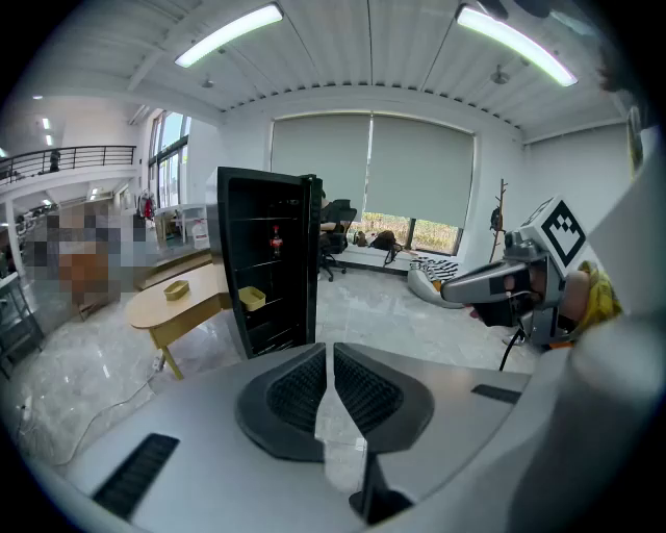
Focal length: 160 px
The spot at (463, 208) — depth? 223.7 centimeters.
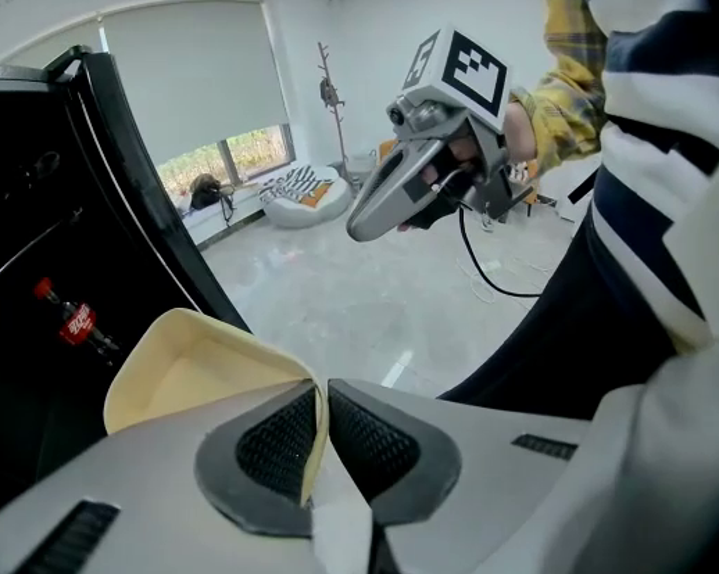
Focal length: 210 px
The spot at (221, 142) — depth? 169.4 centimeters.
